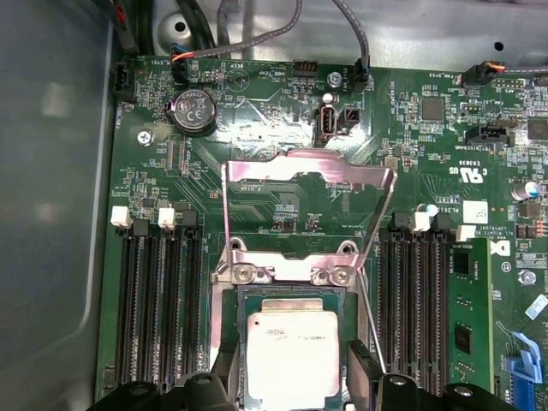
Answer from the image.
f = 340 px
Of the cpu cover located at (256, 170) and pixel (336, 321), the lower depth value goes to the cpu cover located at (256, 170).
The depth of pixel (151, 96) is 170 millimetres.
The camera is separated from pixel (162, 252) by 160 millimetres.
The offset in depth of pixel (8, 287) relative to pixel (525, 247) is -68 millimetres.
